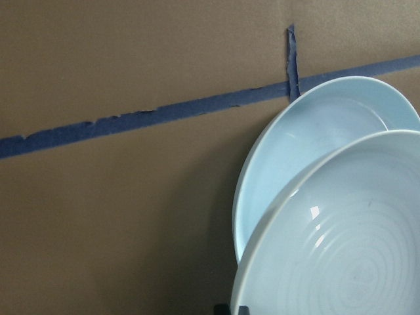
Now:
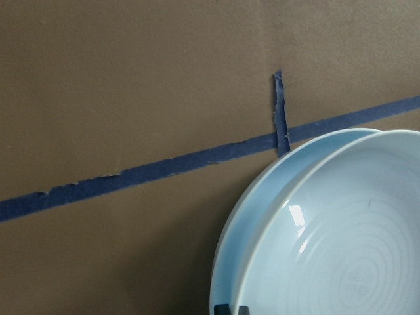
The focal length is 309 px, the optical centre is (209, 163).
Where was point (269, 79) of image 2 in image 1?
[283, 32]
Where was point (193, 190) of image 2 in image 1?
[218, 129]
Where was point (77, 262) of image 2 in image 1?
[118, 189]
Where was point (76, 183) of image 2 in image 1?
[119, 116]
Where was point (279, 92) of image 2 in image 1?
[292, 45]
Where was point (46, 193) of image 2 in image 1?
[93, 123]
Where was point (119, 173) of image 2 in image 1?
[155, 109]
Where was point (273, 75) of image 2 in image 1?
[287, 29]
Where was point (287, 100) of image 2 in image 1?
[298, 52]
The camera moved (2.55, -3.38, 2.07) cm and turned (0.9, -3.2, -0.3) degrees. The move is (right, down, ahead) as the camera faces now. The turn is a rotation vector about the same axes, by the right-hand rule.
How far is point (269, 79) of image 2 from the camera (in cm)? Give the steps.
In image 1: (283, 32)
Lens distortion: small
Without the rotation = (283, 32) rotated by (-0.9, 3.2, 0.3) degrees = (302, 36)
Shift in y = 36 − 79 = -43 px
Pixels from centre = 36 − 163 = -127 px
Depth = (focal length × move down − pixels from centre × move ahead) / shift = (309 × (-3.38) − (-127) × 2.07) / (-43) = (-1044.42 − (-262.89)) / (-43) = -781.53 / (-43) = 18.2 cm
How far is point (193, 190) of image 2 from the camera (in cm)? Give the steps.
In image 1: (218, 129)
Lens distortion: small
Without the rotation = (218, 129) rotated by (-0.9, 3.2, 0.3) degrees = (235, 134)
Shift in y = 134 − 190 = -56 px
Pixels from centre = 134 − 163 = -29 px
Depth = (focal length × move down − pixels from centre × move ahead) / shift = (309 × (-3.38) − (-29) × 2.07) / (-56) = (-1044.42 − (-60.03)) / (-56) = -984.39 / (-56) = 17.6 cm
